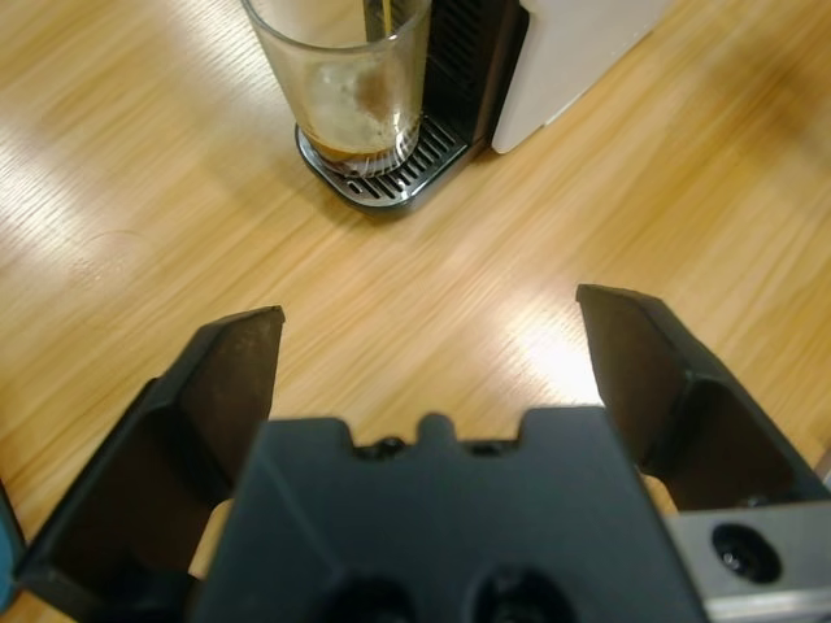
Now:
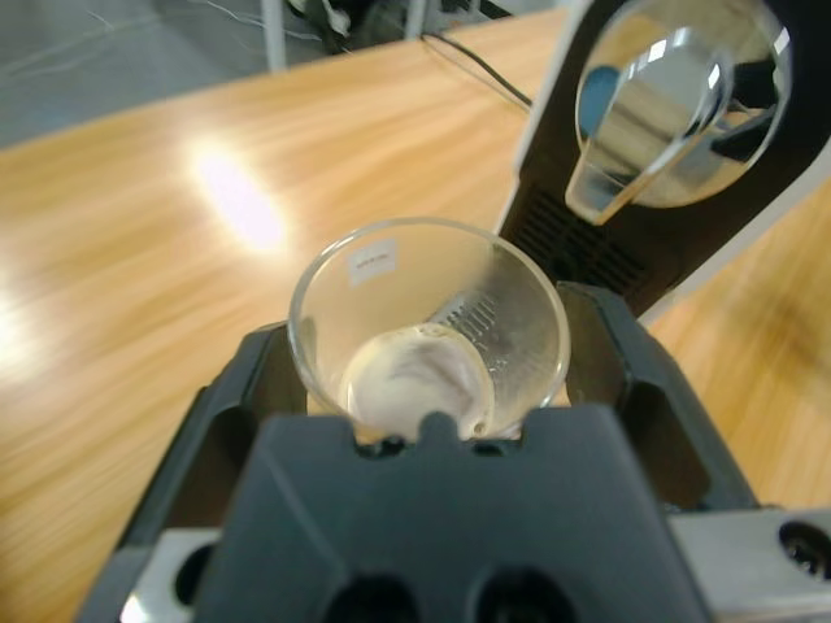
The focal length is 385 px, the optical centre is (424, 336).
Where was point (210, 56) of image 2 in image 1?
out of view
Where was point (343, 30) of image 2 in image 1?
out of view
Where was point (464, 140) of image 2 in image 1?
out of view
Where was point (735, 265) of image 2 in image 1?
[732, 15]
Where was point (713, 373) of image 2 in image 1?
[661, 146]
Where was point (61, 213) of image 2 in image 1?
out of view
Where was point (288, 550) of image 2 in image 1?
on the gripper
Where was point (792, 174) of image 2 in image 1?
out of view
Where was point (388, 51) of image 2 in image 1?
out of view
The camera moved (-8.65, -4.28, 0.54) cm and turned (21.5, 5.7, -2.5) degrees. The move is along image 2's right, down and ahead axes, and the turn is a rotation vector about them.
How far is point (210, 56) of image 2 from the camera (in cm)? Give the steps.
In image 1: out of view, so can't triangulate
Depth ≈ 172.1 cm
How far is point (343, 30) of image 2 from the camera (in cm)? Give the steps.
In image 1: out of view, so can't triangulate
Depth ≈ 197.3 cm
